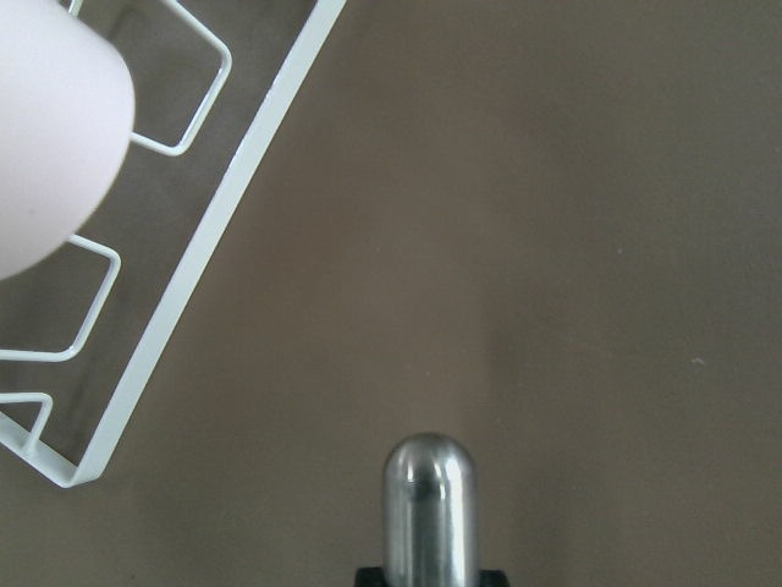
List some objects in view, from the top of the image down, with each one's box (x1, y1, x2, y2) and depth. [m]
1. white cup: [0, 0, 134, 279]; 0.120 m
2. white dish rack: [0, 0, 345, 488]; 0.217 m

